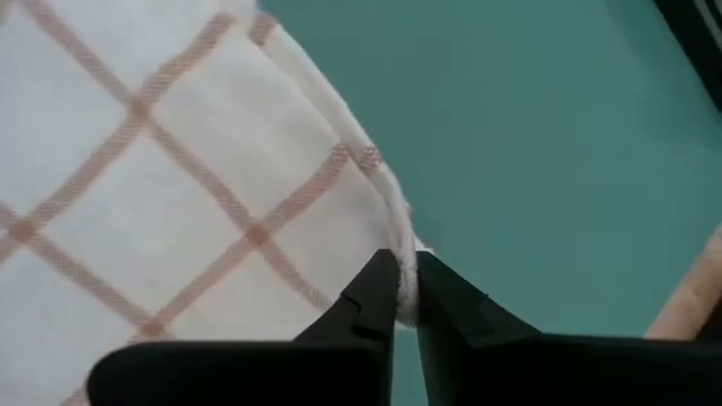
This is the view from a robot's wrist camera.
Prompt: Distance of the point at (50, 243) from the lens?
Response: 141 mm

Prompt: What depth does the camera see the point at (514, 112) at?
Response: 210 mm

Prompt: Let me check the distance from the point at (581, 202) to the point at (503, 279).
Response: 72 mm

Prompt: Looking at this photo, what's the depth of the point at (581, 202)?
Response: 226 mm

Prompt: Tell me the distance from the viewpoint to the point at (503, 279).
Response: 212 mm

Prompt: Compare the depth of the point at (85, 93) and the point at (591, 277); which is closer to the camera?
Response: the point at (85, 93)

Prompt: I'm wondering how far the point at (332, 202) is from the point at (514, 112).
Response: 122 mm

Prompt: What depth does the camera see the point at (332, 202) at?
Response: 170 mm

